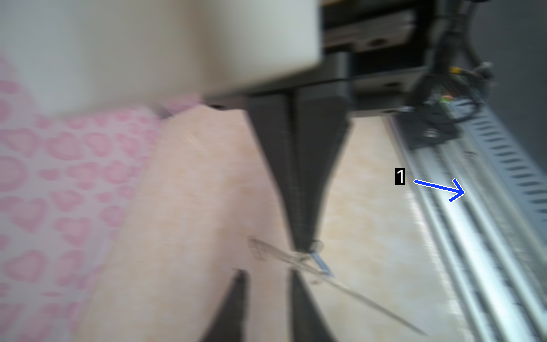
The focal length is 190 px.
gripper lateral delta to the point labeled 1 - 27.3 centimeters to the right
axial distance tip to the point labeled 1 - 15.8 centimeters
